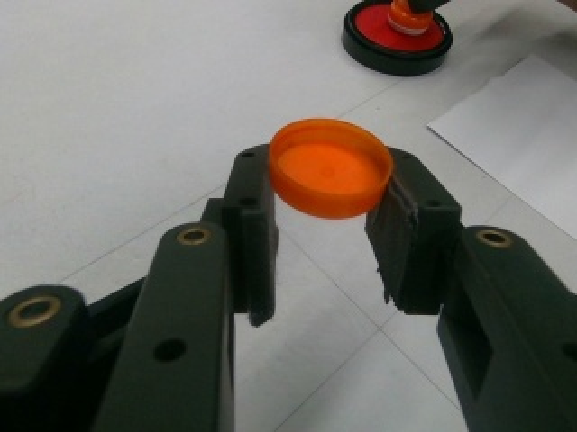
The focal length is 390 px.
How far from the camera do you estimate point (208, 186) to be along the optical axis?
0.181 metres

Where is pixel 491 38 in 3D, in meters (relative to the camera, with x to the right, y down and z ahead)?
(0.140, -0.123, 0.266)

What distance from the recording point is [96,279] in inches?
5.99

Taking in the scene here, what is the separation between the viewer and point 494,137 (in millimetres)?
210

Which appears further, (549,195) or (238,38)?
(238,38)

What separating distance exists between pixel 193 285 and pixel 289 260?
10.0 centimetres

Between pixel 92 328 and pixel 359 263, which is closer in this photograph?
pixel 92 328

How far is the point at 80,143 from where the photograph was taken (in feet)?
0.623

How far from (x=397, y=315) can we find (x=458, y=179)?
8.3 centimetres

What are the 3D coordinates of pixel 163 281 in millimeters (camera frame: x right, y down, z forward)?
(-21, 11, 65)

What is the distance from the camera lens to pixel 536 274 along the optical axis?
65 mm

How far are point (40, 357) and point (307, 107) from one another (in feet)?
0.616

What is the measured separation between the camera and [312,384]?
0.136 m

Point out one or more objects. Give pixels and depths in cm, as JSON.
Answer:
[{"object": "single orange cap", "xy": [330, 168], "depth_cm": 10.2}]

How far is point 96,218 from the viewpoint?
0.549 feet

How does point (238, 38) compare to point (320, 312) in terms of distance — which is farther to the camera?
point (238, 38)

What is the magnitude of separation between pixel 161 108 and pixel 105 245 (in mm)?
83

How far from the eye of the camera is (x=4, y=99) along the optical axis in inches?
7.98
